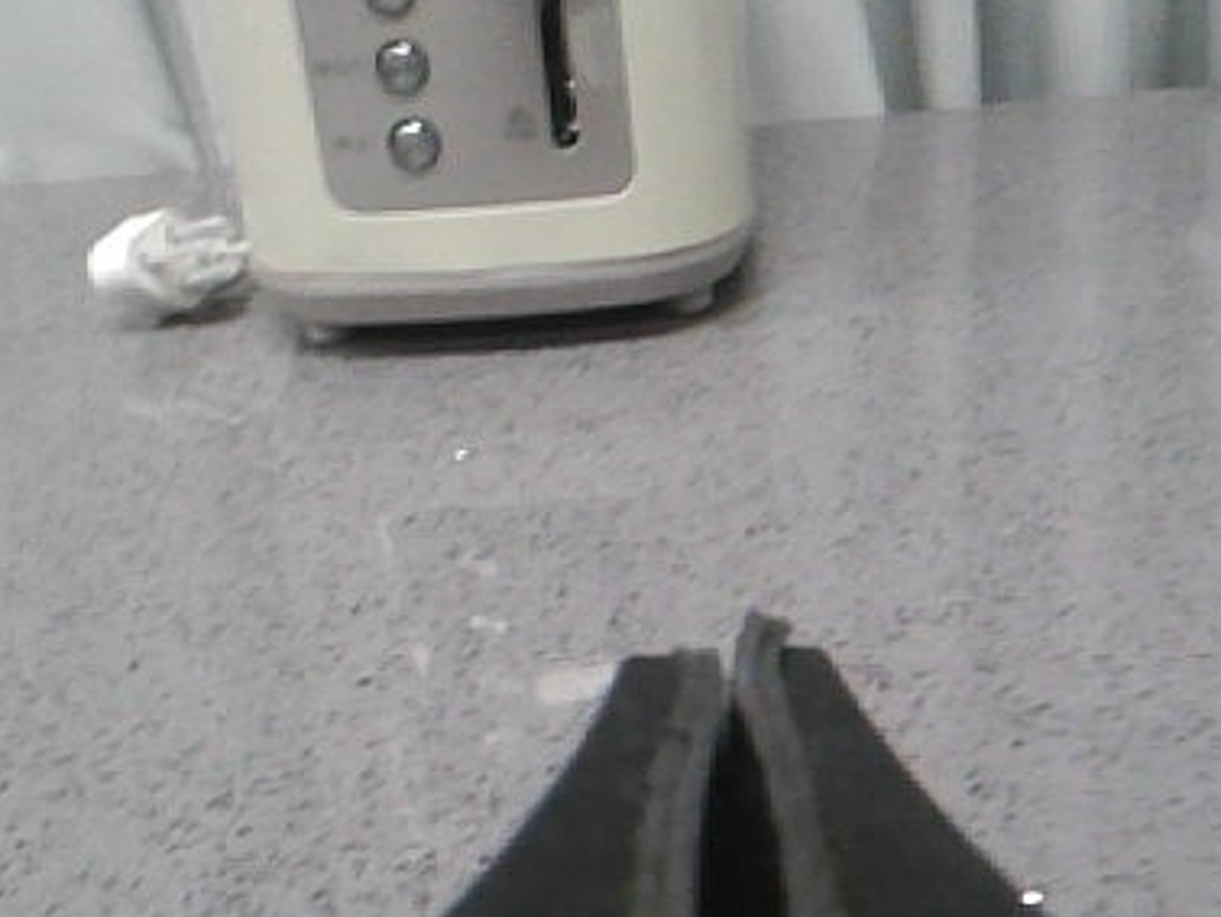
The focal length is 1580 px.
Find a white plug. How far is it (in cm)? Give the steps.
Pixel: (173, 264)
Edges: (155, 208), (181, 322)
Size in the image = √((181 - 155)² + (322 - 208)²) = 117 px
True size ≈ 3.5 cm
Depth = focal length · true size / size in the image = 1580 · 3.5 / 117 = 47.3 cm
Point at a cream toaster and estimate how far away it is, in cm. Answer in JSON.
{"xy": [445, 4], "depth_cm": 40.5}
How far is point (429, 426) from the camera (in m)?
0.406
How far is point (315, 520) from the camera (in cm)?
36.2
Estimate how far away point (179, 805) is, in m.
0.268
